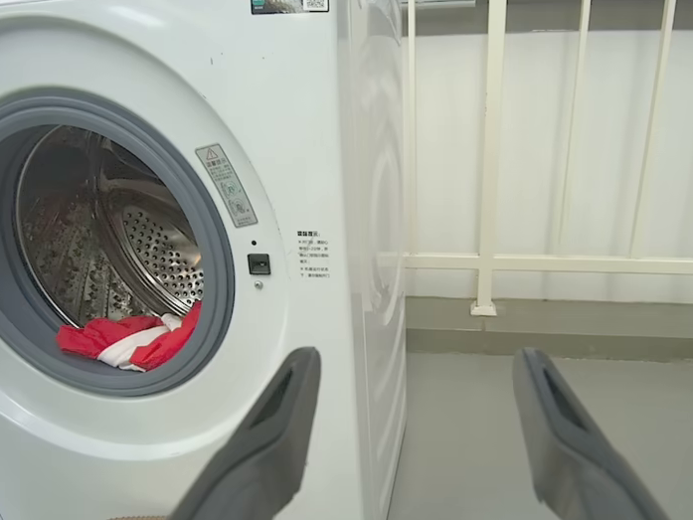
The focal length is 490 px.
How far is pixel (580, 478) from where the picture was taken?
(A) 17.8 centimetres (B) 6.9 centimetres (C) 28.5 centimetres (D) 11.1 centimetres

(B)

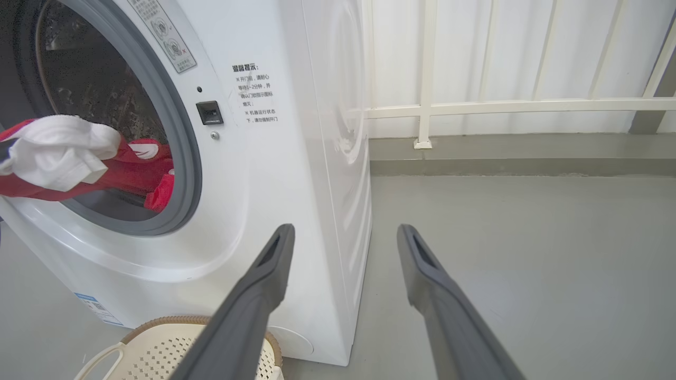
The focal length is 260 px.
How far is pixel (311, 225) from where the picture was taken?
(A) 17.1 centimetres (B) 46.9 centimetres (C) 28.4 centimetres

(C)

